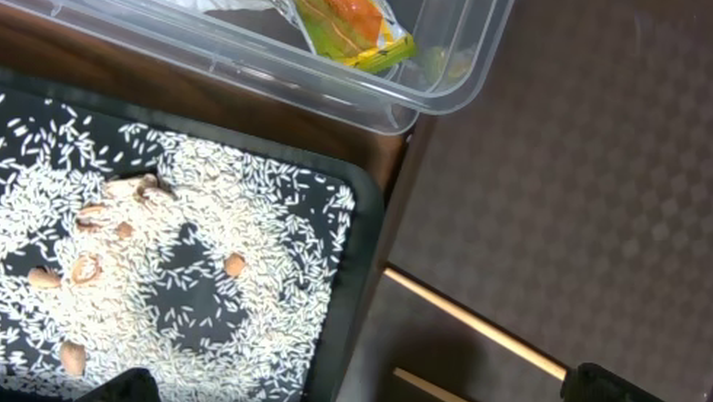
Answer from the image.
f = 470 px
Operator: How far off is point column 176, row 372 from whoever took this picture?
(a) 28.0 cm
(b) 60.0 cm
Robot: a
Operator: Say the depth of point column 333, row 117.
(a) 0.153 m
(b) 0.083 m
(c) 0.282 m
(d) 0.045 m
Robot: c
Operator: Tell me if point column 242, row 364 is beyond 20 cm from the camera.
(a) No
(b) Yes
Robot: b
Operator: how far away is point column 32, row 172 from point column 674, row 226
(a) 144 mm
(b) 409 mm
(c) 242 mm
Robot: b
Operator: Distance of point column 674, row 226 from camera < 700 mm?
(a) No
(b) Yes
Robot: b
